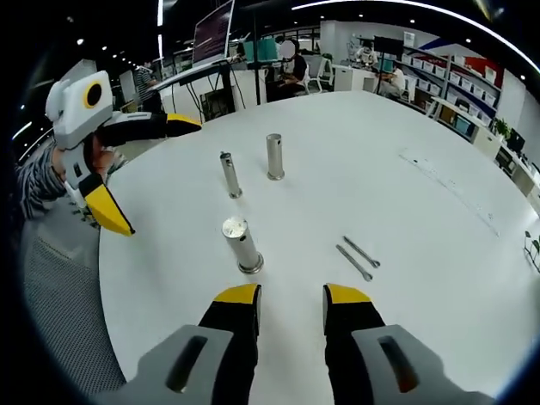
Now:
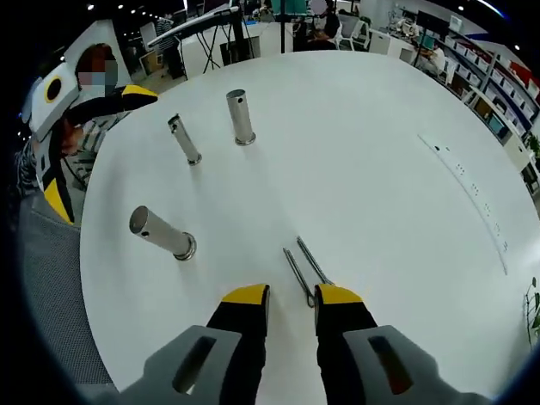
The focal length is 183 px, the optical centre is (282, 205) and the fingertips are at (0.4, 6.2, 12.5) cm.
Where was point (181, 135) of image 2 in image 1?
[231, 170]
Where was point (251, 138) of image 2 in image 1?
[282, 174]
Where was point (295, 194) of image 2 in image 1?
[330, 210]
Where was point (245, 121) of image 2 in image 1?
[279, 160]
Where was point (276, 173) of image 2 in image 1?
[310, 197]
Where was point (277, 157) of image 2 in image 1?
[306, 187]
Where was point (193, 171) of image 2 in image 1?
[237, 203]
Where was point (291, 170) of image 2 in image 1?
[320, 194]
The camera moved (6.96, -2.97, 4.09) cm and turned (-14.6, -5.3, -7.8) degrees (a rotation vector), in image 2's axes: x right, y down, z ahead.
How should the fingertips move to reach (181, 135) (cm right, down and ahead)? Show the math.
Match in image 1: (231, 170)
Lens distortion: too large to triangulate
Depth ≈ 15.3 cm
Right of the camera ≈ -10.0 cm
Down from the camera ≈ -7.0 cm
Offset = (right, down, depth) - fingertips = (-10.0, -7.0, 15.3) - (0.4, 6.2, 12.5) = (-10.4, -13.2, 2.8) cm
Would closing now pinch that exact spot? no
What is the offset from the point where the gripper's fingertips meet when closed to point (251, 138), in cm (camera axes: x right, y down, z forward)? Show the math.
Match in image 1: (282, 174)
Lens distortion: small
With the camera's turn undone = (282, 174) rotated by (14.6, 5.3, 7.8) degrees = (308, 124)
Parallax in x = 308 - 251 = 57 px
Pixels from centre = 308 - 282 = 26 px
Depth = (focal length × move right - pixels from centre × move ahead) / parallax = (183 × 6.96 - 26 × 4.09) / 57 = (1273.68 - 106.34) / 57 = 1167.34 / 57 = 20.5 cm
Right of the camera ≈ -3.6 cm
Down from the camera ≈ -8.0 cm
Offset = (right, down, depth) - fingertips = (-3.6, -8.0, 20.5) - (0.4, 6.2, 12.5) = (-4.0, -14.2, 8.0) cm
Would closing now pinch that exact spot? no
